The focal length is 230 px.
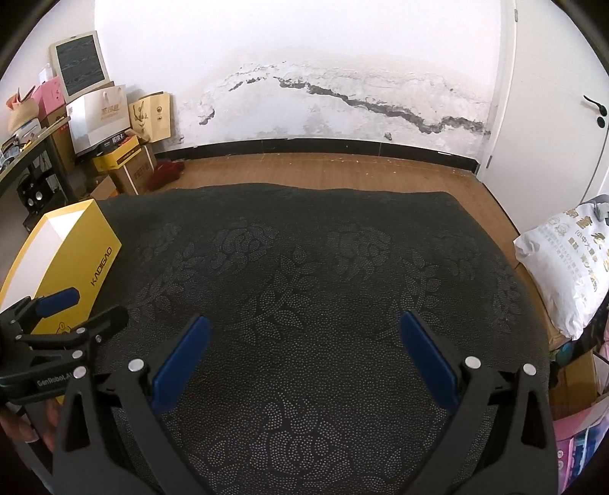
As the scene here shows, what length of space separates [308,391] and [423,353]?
0.150 metres

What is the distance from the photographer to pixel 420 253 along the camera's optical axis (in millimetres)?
306

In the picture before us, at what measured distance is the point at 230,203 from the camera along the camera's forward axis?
15.31 inches

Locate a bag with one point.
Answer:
(563, 266)

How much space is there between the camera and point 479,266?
28.5 centimetres

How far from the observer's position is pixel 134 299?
0.257 m

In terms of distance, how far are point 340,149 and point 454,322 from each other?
1.451 meters

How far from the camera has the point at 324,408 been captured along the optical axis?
181 mm

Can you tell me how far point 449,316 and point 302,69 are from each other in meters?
1.440

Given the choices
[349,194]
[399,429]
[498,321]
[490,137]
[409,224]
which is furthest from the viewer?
[490,137]

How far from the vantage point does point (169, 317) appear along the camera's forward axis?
24.4 centimetres

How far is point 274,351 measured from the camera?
22.2 centimetres

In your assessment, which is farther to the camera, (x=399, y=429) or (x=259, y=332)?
(x=259, y=332)

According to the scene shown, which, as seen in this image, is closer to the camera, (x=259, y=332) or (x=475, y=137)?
(x=259, y=332)

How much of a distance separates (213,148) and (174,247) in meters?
1.444

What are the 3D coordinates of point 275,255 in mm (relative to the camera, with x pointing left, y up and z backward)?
(40, -8, -308)

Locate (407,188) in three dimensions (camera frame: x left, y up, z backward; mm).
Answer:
(-584, 352, -1220)

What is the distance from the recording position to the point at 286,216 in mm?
361

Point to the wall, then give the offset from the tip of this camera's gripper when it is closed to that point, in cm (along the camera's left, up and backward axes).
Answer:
(304, 57), offset (0.8, 116.0, -89.3)

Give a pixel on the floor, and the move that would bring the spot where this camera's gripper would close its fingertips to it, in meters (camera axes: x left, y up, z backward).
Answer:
[342, 171], offset (-0.220, 0.503, -1.202)
